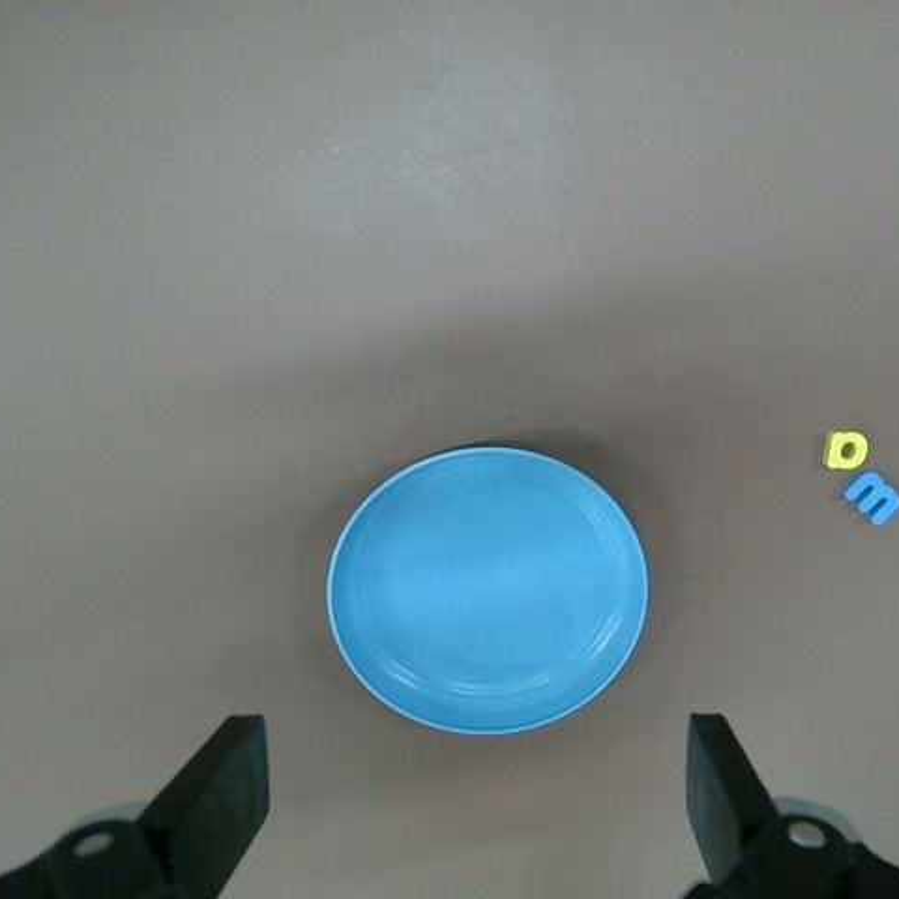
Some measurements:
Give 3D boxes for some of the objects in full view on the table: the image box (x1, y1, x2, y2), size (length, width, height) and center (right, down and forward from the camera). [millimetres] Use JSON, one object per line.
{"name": "blue plate", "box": [328, 448, 648, 734], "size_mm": [193, 186, 20], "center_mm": [26, 92, 462]}

